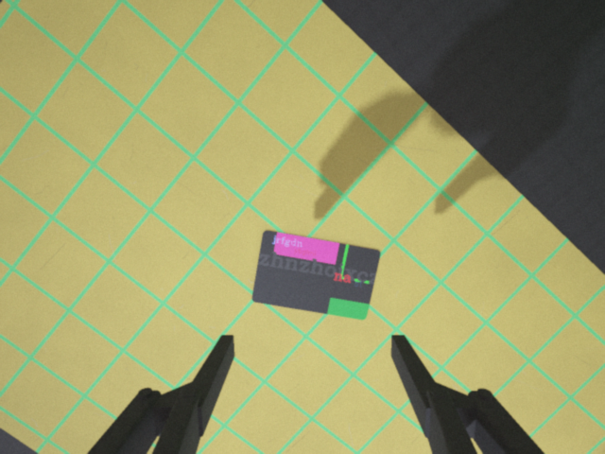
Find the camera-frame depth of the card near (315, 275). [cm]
25.1 cm

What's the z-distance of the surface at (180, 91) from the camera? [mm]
231 mm

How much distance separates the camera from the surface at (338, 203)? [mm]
245 mm

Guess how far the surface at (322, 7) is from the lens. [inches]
8.9 in

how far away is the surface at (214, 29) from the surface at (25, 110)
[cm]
13.6 cm

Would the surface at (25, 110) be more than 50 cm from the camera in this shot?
No

